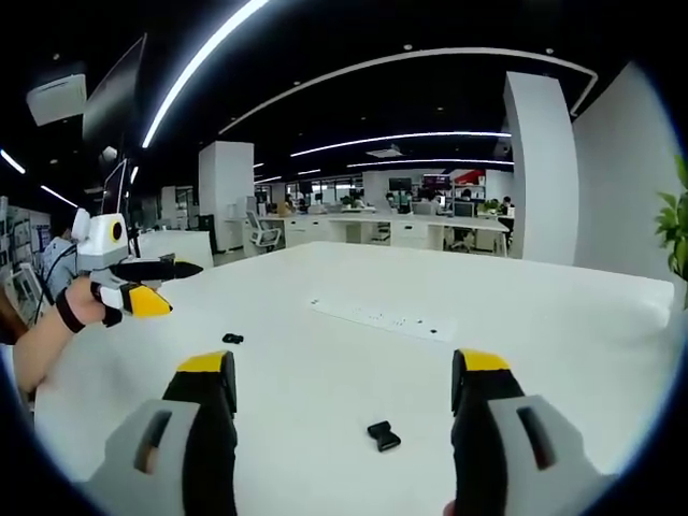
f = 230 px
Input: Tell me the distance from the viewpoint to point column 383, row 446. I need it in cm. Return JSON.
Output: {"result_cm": 13.6}
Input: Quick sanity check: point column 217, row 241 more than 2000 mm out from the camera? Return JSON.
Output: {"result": true}
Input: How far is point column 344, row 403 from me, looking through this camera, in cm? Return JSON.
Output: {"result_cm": 19.7}
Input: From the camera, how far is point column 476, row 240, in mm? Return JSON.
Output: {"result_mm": 3418}
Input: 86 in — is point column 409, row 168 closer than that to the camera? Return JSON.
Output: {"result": false}
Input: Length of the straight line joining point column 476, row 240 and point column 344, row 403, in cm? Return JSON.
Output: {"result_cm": 398.5}
